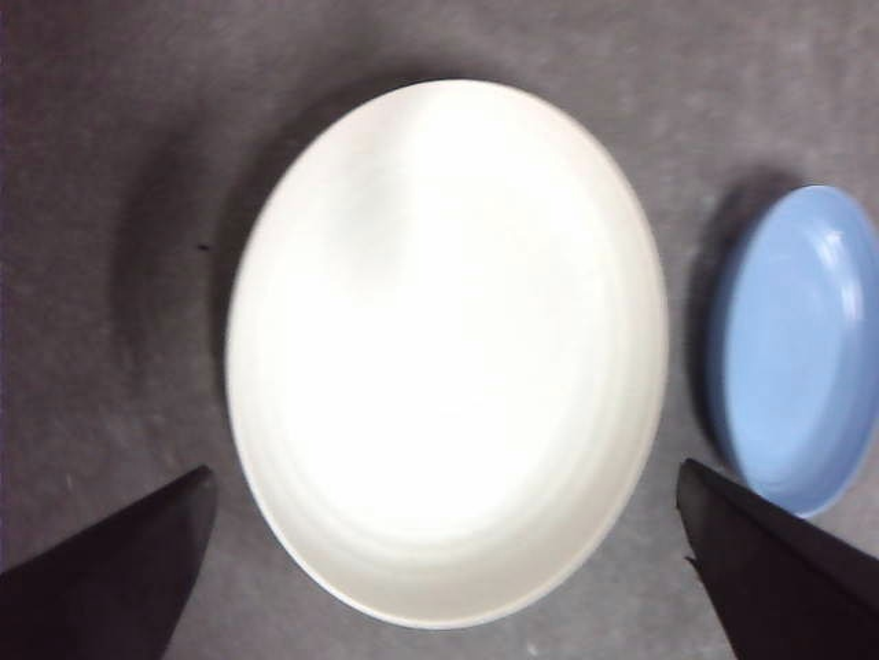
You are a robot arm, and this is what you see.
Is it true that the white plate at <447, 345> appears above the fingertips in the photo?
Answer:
Yep.
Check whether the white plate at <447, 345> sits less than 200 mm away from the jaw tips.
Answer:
Yep.
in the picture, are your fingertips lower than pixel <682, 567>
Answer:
Nope.
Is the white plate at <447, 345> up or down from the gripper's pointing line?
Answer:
Down.
